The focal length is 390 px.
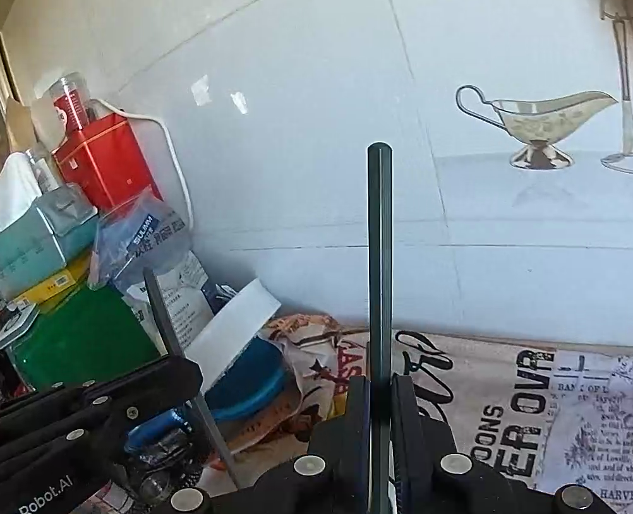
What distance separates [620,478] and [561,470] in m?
0.065

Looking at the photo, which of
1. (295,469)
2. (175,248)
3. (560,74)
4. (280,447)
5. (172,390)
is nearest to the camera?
(295,469)

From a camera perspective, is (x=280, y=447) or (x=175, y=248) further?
(x=175, y=248)

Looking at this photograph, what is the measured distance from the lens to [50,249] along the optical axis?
44.4 centimetres

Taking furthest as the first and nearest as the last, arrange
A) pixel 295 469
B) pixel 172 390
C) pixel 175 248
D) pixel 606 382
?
pixel 175 248 → pixel 606 382 → pixel 172 390 → pixel 295 469

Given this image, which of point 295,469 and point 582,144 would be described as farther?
point 582,144

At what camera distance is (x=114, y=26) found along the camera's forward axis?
429mm

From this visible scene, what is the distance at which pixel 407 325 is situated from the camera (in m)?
0.471

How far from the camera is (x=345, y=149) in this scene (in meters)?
0.379

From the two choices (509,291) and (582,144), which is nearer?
(582,144)

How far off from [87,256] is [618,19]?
672mm

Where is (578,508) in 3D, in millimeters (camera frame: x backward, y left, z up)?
(-50, -49, -47)

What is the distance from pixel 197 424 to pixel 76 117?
48.1 centimetres

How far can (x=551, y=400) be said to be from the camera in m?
0.354

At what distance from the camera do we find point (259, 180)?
46.2cm

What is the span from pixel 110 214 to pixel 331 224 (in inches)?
11.94

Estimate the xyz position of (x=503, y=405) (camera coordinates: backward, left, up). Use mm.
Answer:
(-377, -207, -165)

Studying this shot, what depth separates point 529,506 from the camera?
0.057 m

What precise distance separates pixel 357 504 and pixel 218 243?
0.536 m

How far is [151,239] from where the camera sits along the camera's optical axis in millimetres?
451

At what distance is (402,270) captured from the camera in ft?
1.410

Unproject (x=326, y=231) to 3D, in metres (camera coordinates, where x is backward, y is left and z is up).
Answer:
(-0.454, -0.012, 0.030)

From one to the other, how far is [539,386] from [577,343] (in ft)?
0.222
